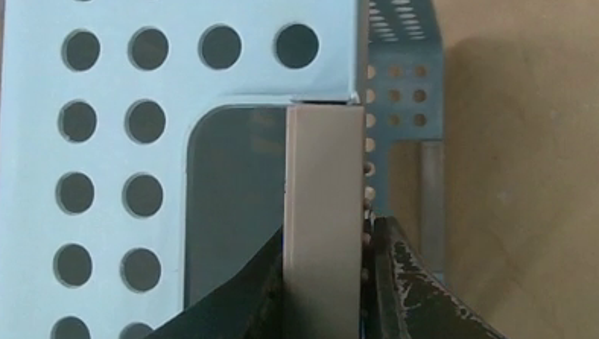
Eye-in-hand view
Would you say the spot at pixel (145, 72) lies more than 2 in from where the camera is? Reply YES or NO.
YES
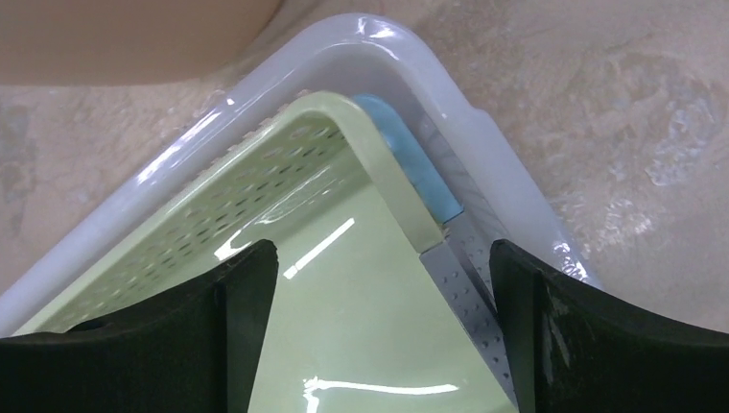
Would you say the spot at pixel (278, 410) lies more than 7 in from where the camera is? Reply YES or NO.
YES
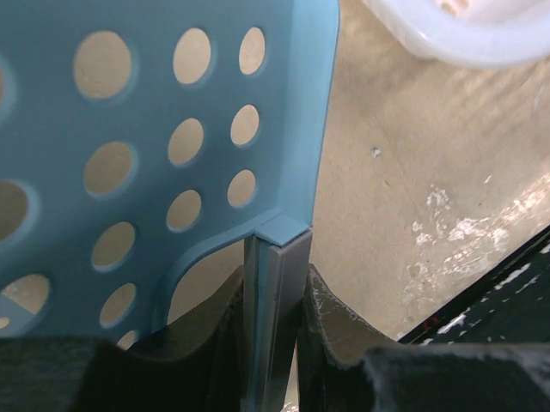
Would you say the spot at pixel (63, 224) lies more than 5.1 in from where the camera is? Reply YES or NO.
NO
